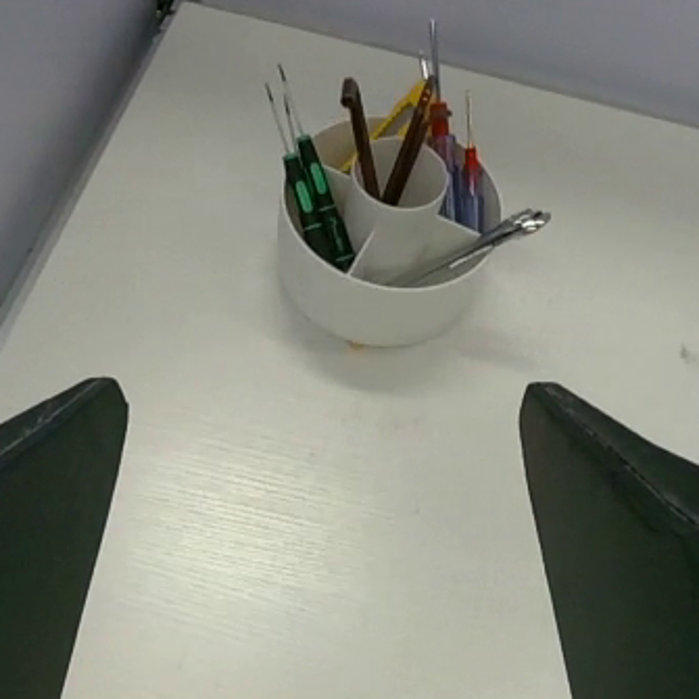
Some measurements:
The fingertips would come level with the silver wrench @ (485, 247) after a forward move of 27 cm.
To center on the silver wrench @ (485, 247), the arm must translate right.
Along the tool axis, the cup @ (372, 293) sits beyond the tool tip by 24 cm.
To bring the tool in line with the cup @ (372, 293), nudge it right.
